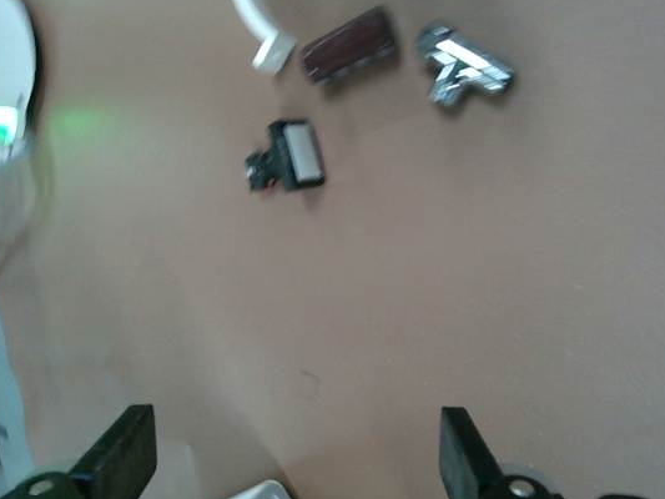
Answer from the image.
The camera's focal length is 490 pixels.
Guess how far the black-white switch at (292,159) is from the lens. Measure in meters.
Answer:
Around 0.339 meters.
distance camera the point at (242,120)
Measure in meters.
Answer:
Close to 0.390 meters.
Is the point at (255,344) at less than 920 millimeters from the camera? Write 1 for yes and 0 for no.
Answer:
1
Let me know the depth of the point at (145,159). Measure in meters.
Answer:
Its depth is about 0.454 meters.
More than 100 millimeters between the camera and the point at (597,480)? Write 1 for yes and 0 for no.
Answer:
1
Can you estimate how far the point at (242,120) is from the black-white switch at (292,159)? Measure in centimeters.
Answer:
I get 7.9 centimeters.
